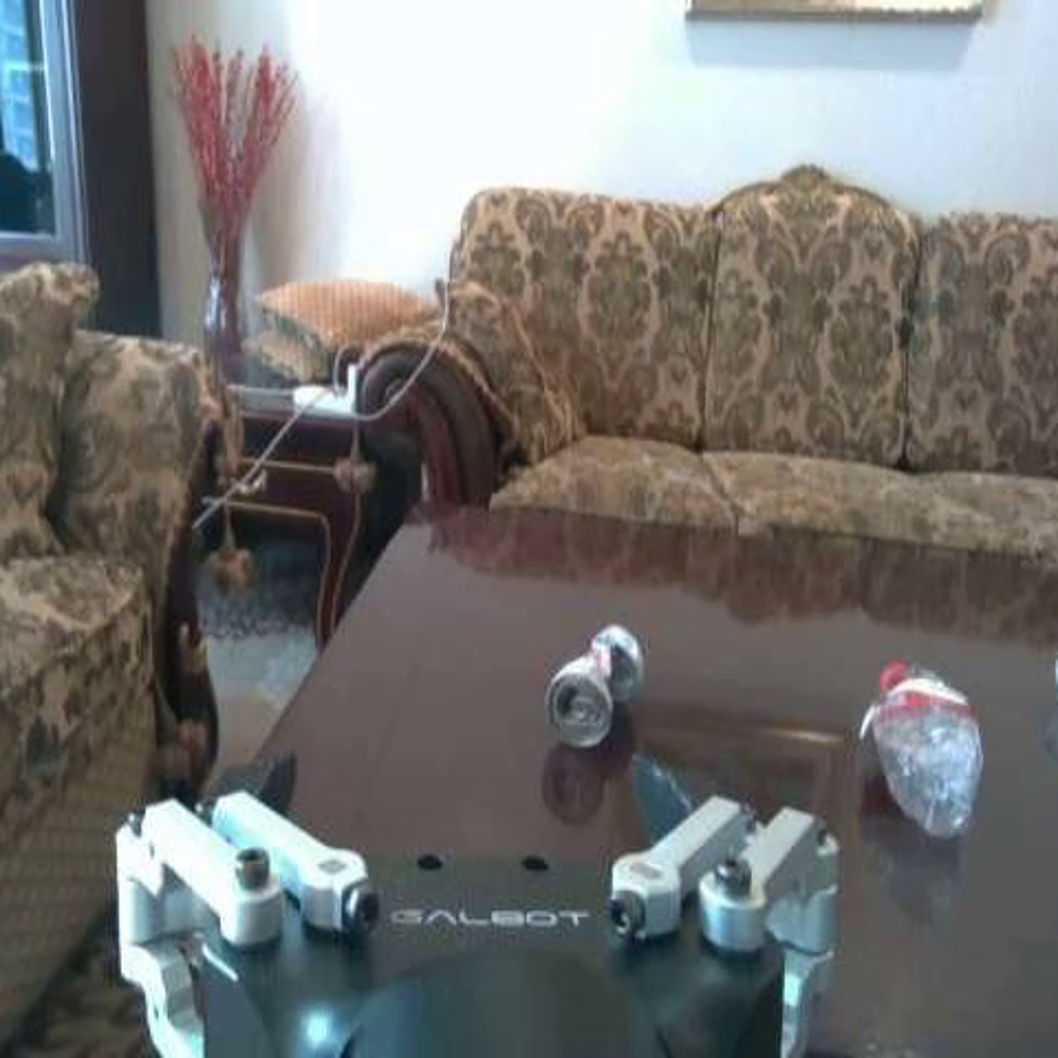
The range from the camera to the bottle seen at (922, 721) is 22 in.
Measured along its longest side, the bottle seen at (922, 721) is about 6 in.
